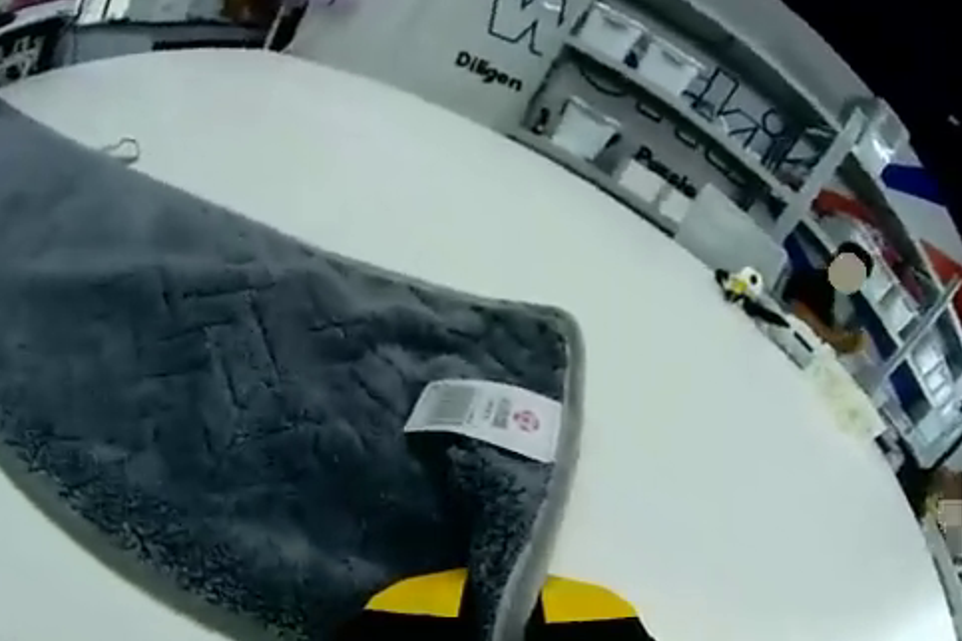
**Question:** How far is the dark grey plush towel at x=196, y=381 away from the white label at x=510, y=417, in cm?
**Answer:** Best guess: 11.1 centimeters.

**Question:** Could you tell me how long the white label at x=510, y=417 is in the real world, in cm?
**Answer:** My estimate is 4.9 centimeters.

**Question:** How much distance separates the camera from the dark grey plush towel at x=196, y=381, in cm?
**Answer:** That's 12.1 centimeters.

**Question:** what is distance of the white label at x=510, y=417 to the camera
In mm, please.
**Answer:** 139 millimeters or so.

